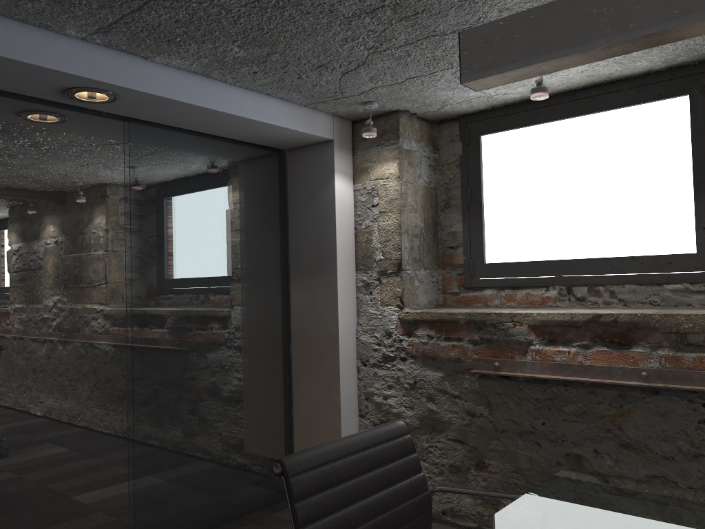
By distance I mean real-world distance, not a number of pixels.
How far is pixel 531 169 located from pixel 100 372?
232cm

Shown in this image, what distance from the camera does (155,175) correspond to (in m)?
2.92

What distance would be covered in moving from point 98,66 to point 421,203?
1762 mm

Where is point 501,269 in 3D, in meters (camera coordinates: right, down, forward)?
(0.80, 0.03, 3.27)

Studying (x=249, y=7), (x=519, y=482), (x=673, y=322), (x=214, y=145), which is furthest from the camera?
(x=214, y=145)

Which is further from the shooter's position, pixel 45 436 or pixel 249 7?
pixel 45 436

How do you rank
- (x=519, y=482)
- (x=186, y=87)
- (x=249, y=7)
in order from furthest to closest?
(x=519, y=482) → (x=186, y=87) → (x=249, y=7)

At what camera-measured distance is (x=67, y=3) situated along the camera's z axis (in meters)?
1.98

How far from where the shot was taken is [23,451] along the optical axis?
8.01 feet

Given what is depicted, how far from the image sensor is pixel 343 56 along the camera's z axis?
251 cm

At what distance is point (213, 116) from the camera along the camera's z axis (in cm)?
284

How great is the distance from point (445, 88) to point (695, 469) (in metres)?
1.95

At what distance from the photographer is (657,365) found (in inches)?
95.1

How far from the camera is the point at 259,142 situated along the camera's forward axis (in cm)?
338

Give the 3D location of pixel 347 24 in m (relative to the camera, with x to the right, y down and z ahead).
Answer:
(-0.02, -0.87, 2.21)

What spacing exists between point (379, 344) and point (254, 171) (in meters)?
1.18

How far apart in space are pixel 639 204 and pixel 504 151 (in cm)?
76

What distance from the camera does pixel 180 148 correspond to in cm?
304

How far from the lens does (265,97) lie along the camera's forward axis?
2973 millimetres

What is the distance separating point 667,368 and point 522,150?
1.36 metres

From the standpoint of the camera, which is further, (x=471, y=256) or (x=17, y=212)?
(x=471, y=256)

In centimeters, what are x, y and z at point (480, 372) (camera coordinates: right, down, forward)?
(60, 51, 286)

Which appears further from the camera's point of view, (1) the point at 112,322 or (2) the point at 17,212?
(1) the point at 112,322
